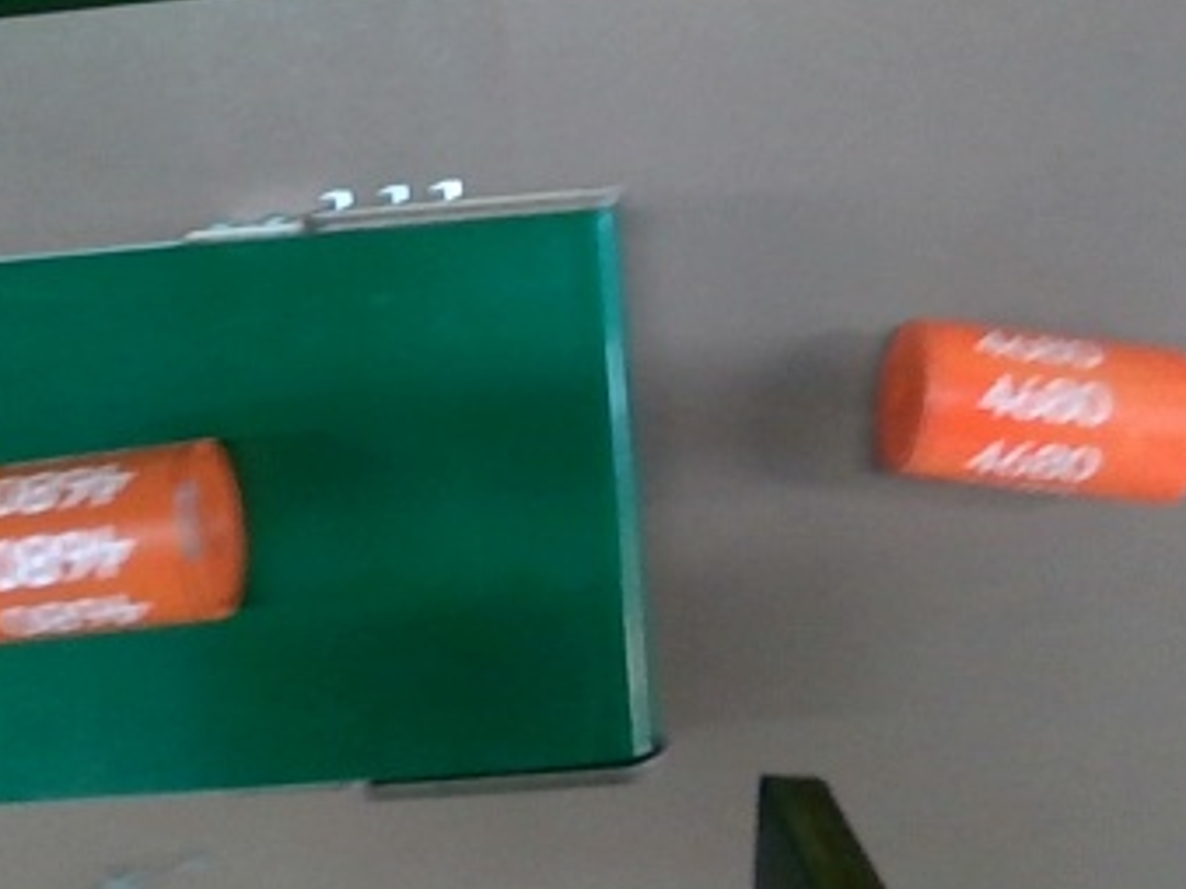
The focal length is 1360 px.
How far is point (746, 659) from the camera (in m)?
0.434
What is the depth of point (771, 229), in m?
0.415
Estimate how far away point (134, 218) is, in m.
0.421
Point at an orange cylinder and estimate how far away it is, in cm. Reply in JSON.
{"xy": [113, 540], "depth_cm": 33.6}
